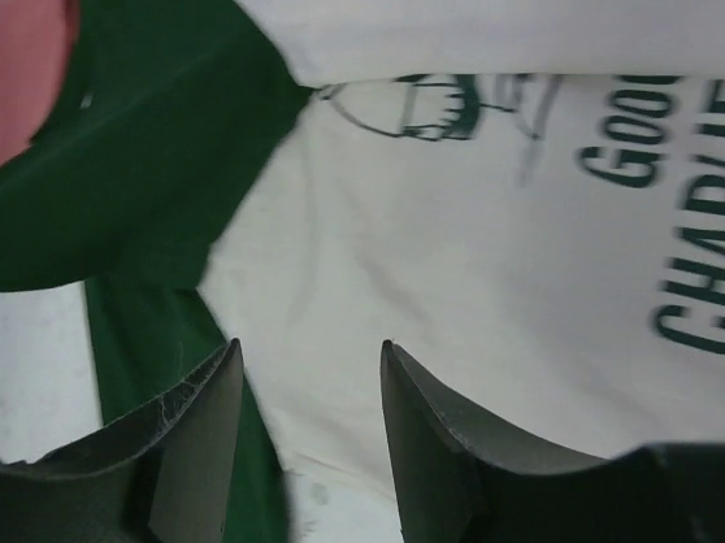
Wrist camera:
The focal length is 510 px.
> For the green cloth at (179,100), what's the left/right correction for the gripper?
7.7 cm to the left.
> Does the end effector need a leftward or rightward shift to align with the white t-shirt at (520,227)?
Right.
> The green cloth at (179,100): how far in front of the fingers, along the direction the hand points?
19.4 cm.
